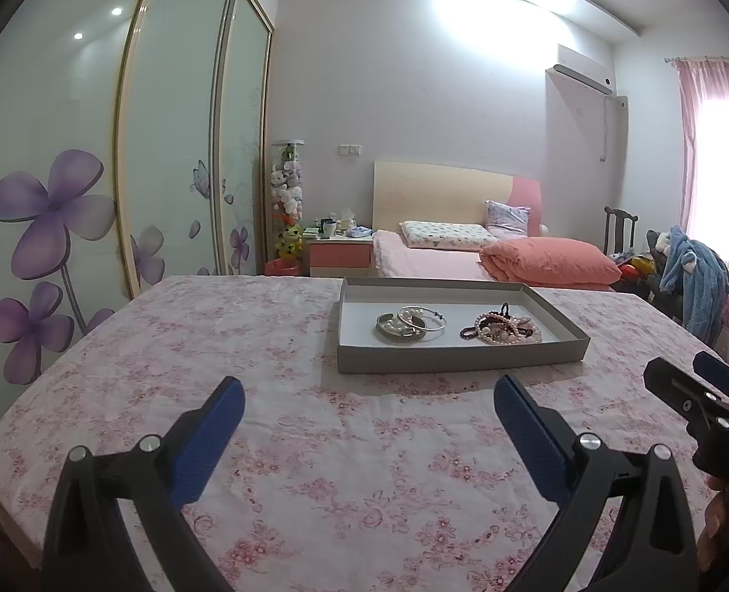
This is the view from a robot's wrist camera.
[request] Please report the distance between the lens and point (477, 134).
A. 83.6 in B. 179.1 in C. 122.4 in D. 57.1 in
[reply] A.
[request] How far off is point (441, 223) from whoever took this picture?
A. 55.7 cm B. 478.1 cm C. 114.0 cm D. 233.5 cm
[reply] D.
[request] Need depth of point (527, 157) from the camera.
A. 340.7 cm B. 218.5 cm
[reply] B.
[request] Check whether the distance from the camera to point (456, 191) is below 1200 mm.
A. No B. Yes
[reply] A.
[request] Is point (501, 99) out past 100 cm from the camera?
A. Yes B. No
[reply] A.
